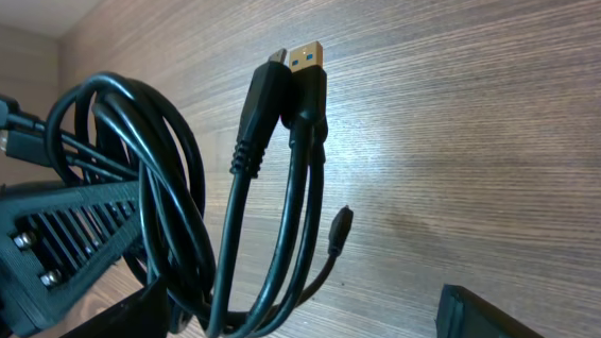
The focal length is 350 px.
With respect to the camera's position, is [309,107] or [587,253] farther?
[587,253]

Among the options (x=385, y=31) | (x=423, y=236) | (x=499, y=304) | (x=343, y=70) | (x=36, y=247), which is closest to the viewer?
(x=36, y=247)

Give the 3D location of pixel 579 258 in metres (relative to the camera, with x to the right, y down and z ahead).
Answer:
(0.171, 0.055, 0.204)

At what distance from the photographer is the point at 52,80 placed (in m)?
0.827

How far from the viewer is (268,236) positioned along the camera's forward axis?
0.379 metres

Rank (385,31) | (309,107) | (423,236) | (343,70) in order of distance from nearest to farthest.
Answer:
(309,107), (423,236), (385,31), (343,70)

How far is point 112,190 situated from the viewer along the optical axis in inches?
6.62

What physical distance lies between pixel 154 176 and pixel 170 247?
26 mm

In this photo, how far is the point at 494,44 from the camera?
0.235m

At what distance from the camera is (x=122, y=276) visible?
2.042ft

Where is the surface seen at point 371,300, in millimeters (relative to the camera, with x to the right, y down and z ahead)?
(62, 115, 297)

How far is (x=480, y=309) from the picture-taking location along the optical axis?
7.5 centimetres

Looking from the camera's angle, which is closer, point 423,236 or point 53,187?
point 53,187

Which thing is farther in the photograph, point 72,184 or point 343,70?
point 343,70

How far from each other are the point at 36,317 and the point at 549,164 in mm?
291

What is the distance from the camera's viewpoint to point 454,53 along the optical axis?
0.826 feet

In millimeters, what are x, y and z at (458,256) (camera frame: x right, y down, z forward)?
(117, 65, 250)

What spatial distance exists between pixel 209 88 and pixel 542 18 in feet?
1.170

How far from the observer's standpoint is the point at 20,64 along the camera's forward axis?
783 millimetres

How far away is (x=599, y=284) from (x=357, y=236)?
0.548ft

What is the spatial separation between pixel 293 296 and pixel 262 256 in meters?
0.267

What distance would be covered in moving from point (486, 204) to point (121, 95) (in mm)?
231

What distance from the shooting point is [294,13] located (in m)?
0.353
